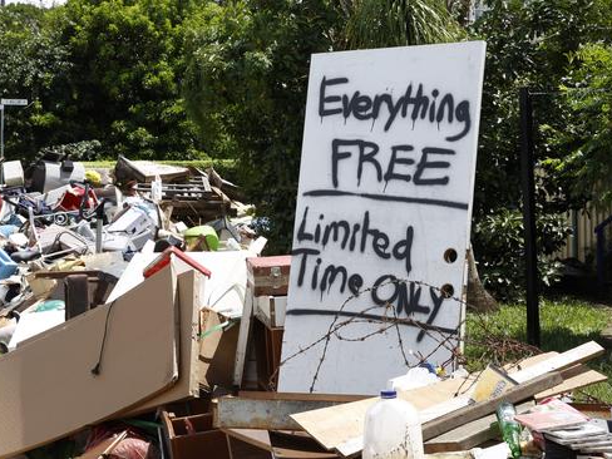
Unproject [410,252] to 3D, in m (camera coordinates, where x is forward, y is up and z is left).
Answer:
(5.50, -0.12, -0.52)

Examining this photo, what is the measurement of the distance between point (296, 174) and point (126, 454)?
7578 millimetres

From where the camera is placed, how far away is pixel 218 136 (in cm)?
1456

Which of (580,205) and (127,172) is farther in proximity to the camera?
(127,172)

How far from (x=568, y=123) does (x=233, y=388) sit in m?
7.33

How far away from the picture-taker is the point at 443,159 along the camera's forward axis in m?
5.50

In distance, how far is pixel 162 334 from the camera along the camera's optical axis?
6006mm

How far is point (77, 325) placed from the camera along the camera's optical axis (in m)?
6.71

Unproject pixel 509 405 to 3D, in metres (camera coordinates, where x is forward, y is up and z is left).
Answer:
(4.42, -0.70, -0.81)

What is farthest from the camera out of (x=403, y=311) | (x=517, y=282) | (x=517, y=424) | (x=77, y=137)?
(x=77, y=137)

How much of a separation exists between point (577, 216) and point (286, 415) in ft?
31.8

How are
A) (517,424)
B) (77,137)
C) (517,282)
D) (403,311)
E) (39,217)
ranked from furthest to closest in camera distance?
(77,137) > (39,217) > (517,282) > (403,311) > (517,424)

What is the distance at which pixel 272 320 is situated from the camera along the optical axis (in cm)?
612

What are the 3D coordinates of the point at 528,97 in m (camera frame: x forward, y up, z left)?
(7.12, 0.85, -1.43)

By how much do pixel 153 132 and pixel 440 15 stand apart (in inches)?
895

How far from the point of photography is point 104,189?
20550 millimetres

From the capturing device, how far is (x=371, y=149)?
5.69 metres

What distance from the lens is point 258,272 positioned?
6.21 m

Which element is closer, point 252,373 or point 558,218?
point 252,373

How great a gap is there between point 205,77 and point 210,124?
0.87m

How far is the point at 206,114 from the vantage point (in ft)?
46.1

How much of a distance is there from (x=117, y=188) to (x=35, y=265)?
584 centimetres

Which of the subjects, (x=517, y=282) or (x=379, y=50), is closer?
(x=379, y=50)
